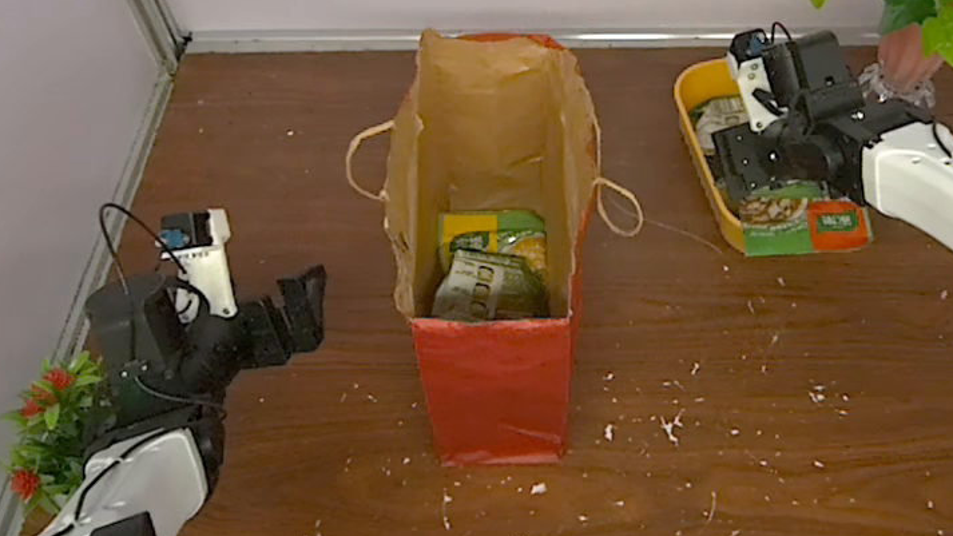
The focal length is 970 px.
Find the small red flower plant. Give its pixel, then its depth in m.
(63, 412), 0.757 m
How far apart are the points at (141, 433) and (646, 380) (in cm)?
46.5
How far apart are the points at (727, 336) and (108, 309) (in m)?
0.570
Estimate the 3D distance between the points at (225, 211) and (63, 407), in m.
0.191
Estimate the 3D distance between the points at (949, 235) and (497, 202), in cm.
54.4
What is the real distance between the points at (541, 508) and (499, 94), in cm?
38.5
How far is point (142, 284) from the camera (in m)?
0.718
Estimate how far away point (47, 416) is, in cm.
74.6
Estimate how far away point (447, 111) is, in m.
0.983
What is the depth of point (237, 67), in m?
1.254
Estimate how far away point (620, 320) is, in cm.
99.2
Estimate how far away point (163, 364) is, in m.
0.694
